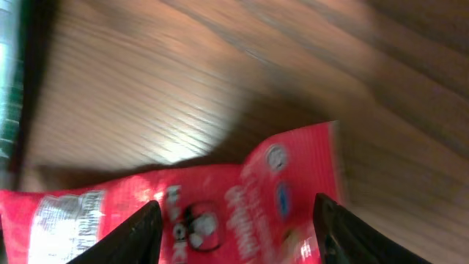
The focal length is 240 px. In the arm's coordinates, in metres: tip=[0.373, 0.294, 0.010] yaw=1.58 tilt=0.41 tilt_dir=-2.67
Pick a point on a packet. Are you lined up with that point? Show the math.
Packet: pixel (237, 207)
Spot straight below the gripper: (232, 217)
Error right in the picture ≈ 0.002 m
Error up in the picture ≈ 0.004 m
Picture right, in the arm's axes = (cos(yaw), sin(yaw)) = (cos(1.58), sin(1.58)) = (-0.009, 1.000)
Picture up, in the arm's axes = (-sin(yaw), cos(yaw)) = (-1.000, -0.009)
Move = error right × picture right + error up × picture up = 0.002 × (-0.009, 1.000) + 0.004 × (-1.000, -0.009) = (-0.004, 0.002) m
New position = tip + move = (0.373, 0.294) + (-0.004, 0.002) = (0.369, 0.296) m
Distance to move = √((-0.004)² + 0.002²) = 0.004 m
Lined up (within 0.02 m)? 0.004 < 0.02, so yes
